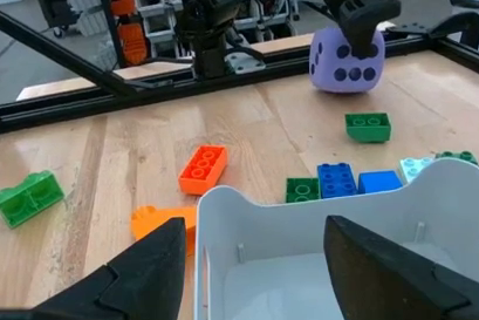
Operator: Which is the closer of the two, the green brick at column 21, row 201 or the purple die at column 341, row 74?
Robot: the green brick
Operator: Any idea how wide the green brick at column 21, row 201 is?
Robot: 3.6 centimetres
